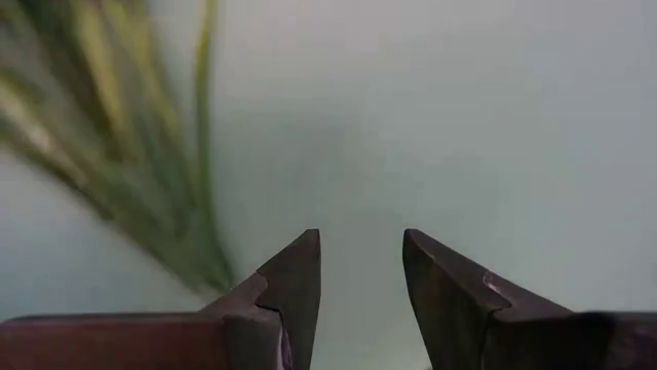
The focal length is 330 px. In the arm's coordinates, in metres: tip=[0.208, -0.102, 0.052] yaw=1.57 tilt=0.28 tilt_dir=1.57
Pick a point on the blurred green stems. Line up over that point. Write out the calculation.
Blurred green stems: at (155, 154)
Where the gripper would land: (320, 189)
Error right in the picture: about -0.069 m
Error up in the picture: about 0.023 m
Picture right, in the arm's axes = (cos(yaw), sin(yaw)) = (cos(1.57), sin(1.57)) = (0.001, 1.000)
Picture up, in the arm's axes = (-sin(yaw), cos(yaw)) = (-1.000, 0.001)
Move = error right * picture right + error up * picture up = -0.069 * (0.001, 1.000) + 0.023 * (-1.000, 0.001) = (-0.023, -0.069) m
Target = tip + move = (0.208, -0.102) + (-0.023, -0.069) = (0.185, -0.171) m
Distance to move = sqrt((-0.023)^2 + (-0.069)^2) = 0.073 m
Lined up already (within 0.02 m)? 0.073 >= 0.02, so no
